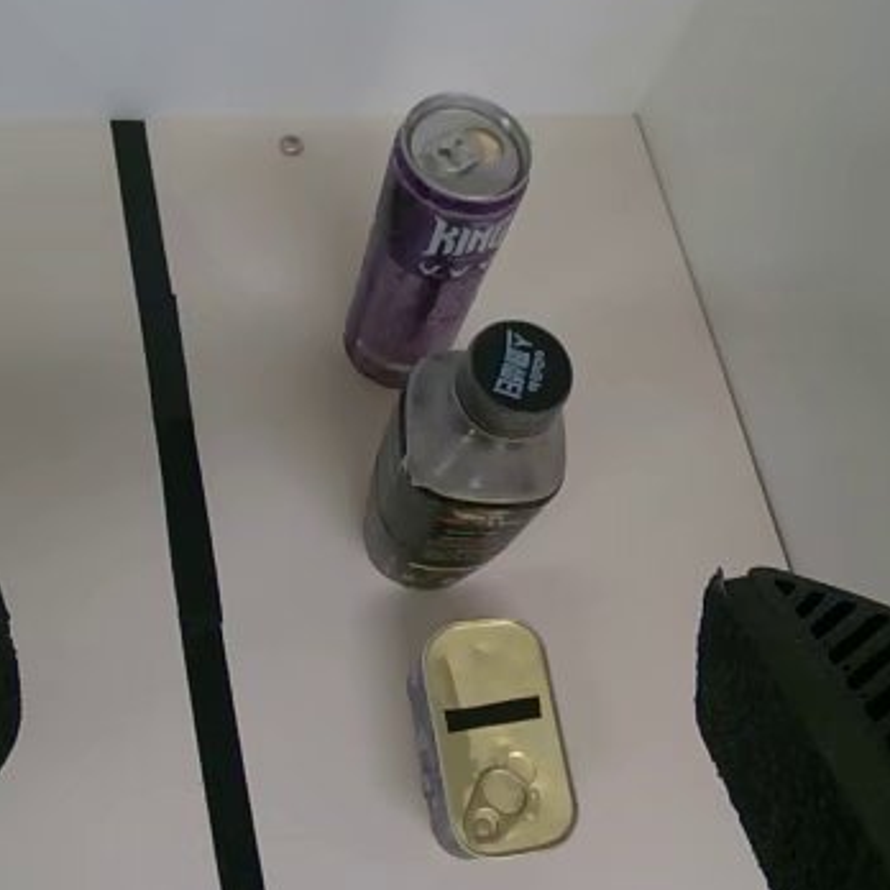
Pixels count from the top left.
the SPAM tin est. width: 6cm
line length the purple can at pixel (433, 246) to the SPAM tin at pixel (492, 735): 21cm
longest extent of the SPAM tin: 10cm
